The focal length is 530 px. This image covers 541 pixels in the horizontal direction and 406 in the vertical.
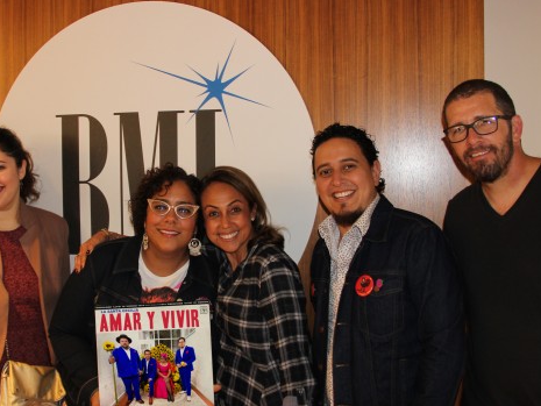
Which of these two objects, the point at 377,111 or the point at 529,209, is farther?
the point at 377,111

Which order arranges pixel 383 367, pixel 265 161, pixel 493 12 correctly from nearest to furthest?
pixel 383 367 → pixel 265 161 → pixel 493 12

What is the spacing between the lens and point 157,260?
207 centimetres

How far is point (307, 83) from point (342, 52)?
0.71 feet

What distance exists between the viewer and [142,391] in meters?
1.86

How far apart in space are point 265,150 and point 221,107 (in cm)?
32

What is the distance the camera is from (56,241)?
2232 mm

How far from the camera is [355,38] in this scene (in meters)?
2.73

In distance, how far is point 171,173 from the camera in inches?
83.5

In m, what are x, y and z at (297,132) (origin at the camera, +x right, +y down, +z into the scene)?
(0.13, -0.35, 2.71)

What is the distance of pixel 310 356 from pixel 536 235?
861 millimetres

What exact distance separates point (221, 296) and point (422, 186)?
1244 millimetres

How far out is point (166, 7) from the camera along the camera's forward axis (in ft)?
9.09

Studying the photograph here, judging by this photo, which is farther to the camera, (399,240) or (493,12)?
(493,12)

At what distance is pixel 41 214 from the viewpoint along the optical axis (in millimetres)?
2258

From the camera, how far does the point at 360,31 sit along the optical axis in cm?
273

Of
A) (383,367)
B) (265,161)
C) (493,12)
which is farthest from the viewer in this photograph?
(493,12)

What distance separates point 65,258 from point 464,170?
1933 mm

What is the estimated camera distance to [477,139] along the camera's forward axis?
193 centimetres

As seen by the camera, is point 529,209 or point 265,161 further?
point 265,161

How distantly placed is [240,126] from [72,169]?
3.07 ft

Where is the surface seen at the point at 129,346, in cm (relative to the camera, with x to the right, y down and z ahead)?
(-51, 52, 186)

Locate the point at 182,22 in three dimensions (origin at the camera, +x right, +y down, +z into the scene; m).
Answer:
(-0.46, -0.93, 2.76)
